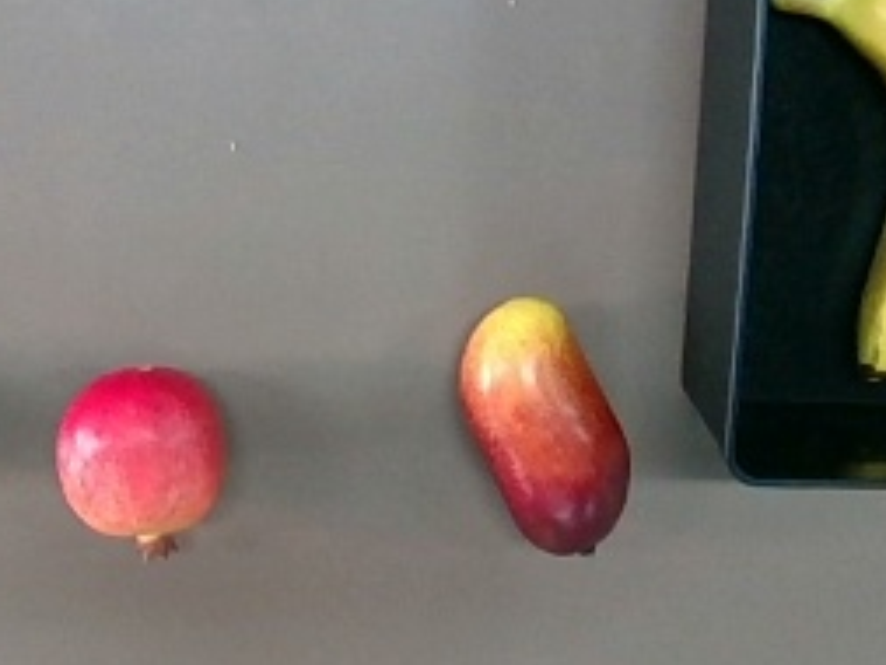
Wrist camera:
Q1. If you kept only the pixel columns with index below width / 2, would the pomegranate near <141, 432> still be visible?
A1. yes

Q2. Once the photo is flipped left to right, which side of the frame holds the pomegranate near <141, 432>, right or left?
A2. right

